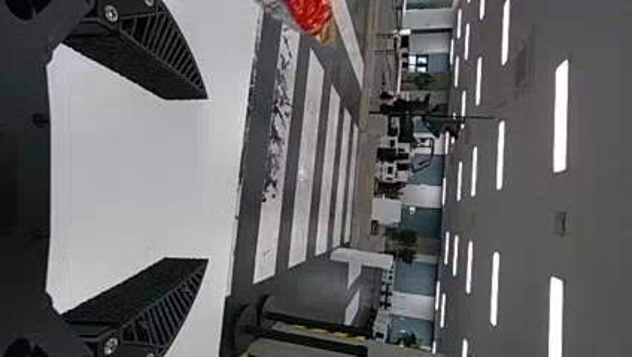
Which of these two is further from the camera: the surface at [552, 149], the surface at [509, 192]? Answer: the surface at [509, 192]
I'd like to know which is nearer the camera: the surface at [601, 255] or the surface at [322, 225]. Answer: the surface at [601, 255]
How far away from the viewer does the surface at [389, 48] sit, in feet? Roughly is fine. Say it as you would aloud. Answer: twenty-four feet
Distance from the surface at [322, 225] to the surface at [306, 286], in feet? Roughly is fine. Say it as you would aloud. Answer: three feet
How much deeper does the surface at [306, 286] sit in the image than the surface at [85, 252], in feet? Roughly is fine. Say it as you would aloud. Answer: eleven feet
